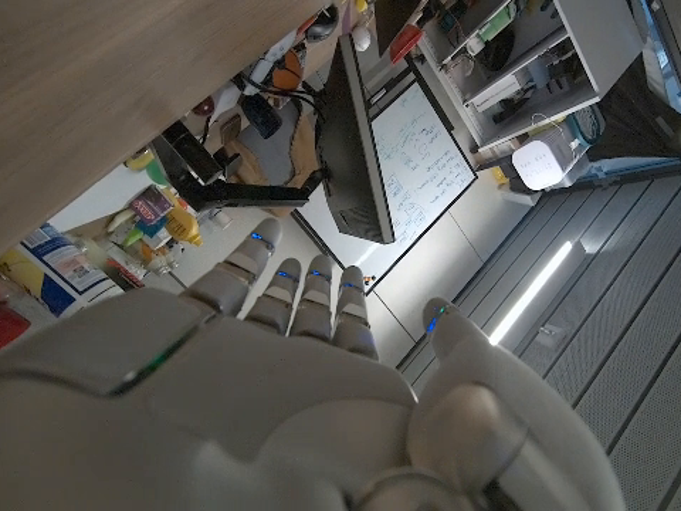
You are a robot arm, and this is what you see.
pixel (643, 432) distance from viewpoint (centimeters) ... 104
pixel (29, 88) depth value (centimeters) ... 25
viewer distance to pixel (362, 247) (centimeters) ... 205
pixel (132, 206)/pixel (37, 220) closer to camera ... pixel (37, 220)
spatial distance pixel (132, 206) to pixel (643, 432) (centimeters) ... 187
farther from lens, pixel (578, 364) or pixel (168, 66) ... pixel (578, 364)
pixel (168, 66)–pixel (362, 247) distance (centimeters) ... 175
